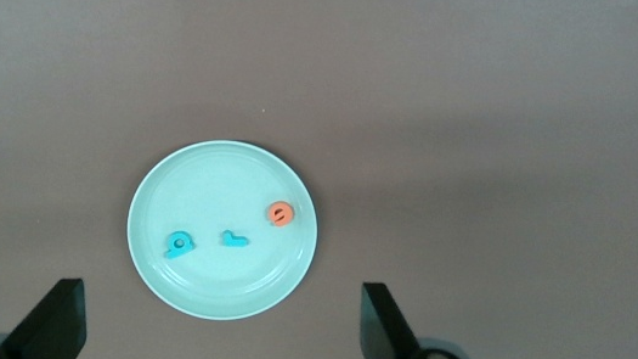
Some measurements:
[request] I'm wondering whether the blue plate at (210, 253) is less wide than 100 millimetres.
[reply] no
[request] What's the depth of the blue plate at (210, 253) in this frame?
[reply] around 517 millimetres
